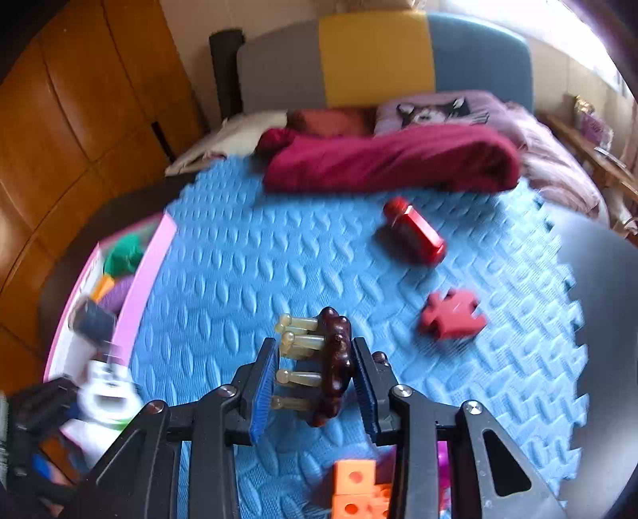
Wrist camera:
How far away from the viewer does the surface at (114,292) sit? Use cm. 20.8 centimeters.
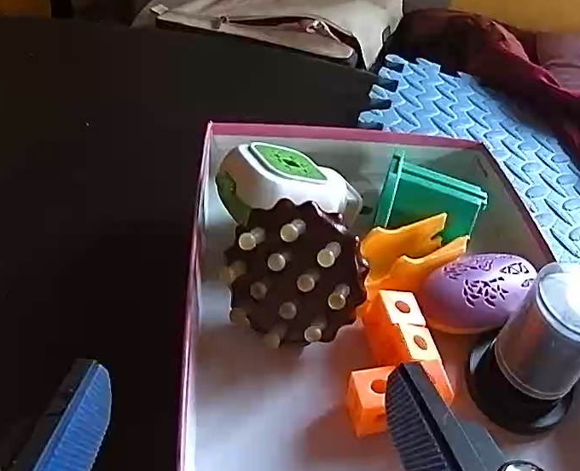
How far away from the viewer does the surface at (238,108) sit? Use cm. 43.1 centimeters.
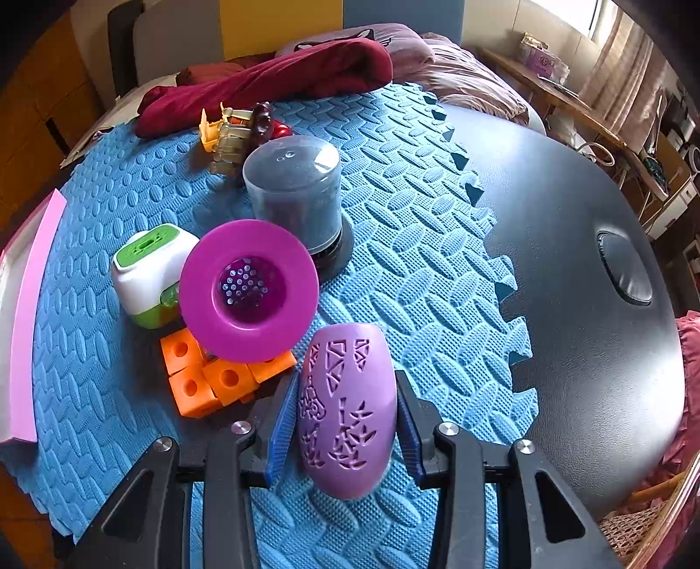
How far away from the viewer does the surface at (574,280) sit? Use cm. 16.1 centimeters.
